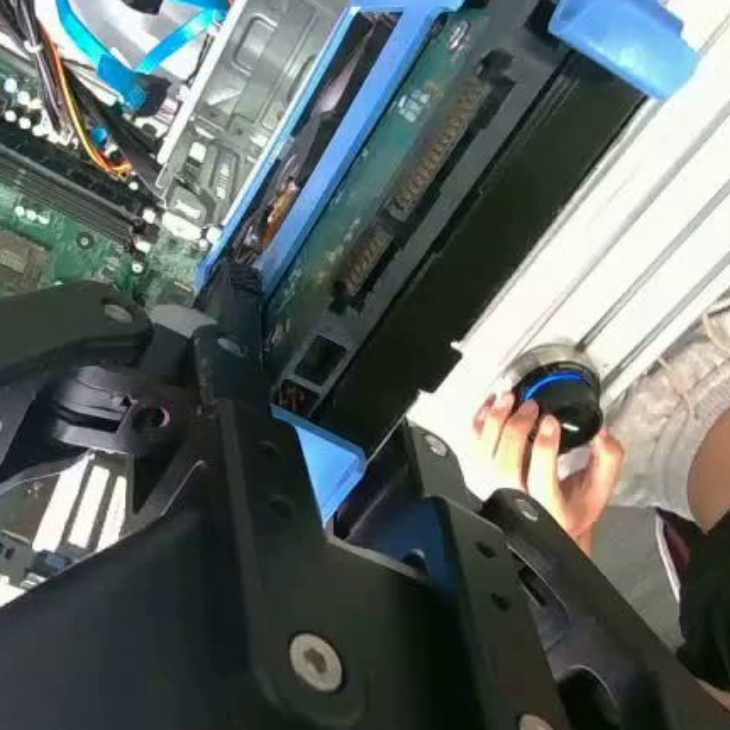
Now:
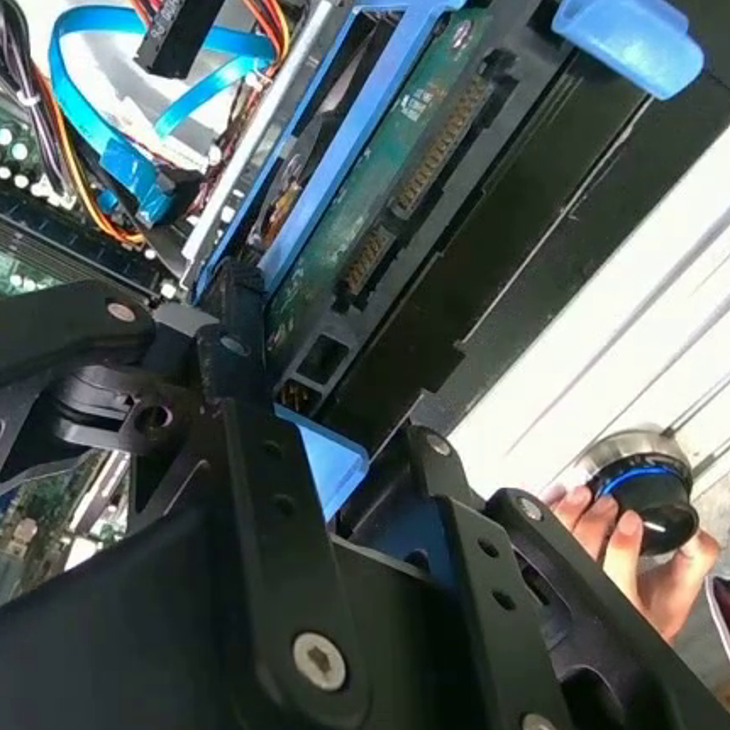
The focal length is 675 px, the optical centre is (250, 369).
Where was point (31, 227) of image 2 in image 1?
[34, 161]
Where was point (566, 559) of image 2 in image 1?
on the gripper
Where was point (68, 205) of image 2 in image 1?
[65, 142]
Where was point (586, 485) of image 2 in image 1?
[511, 390]
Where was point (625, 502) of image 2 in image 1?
[545, 404]
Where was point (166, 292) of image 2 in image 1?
[148, 217]
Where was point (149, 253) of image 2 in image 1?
[134, 183]
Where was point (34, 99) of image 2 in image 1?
[38, 47]
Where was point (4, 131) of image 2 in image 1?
[10, 81]
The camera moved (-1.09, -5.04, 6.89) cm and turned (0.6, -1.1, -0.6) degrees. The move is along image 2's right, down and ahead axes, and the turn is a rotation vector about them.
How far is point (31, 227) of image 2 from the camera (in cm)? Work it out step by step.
Same point in image 1: (34, 161)
Lens distortion: small
Corrected for the turn = (34, 161) rotated by (-0.6, 1.1, 0.6) degrees = (51, 168)
Shift in y = 168 - 227 = -59 px
Pixels from centre = 168 - 369 = -201 px
Depth = (focal length · move down - pixels from centre · move ahead) / shift = (675 · (-5.04) - (-201) · 6.89) / (-59) = (-3402 - (-1384.89)) / (-59) = -2017.11 / (-59) = 34.2 cm
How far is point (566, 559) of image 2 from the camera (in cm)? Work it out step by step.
Same point in image 1: it moves with the camera, so can't triangulate
Depth by eye ≈ 10.6 cm
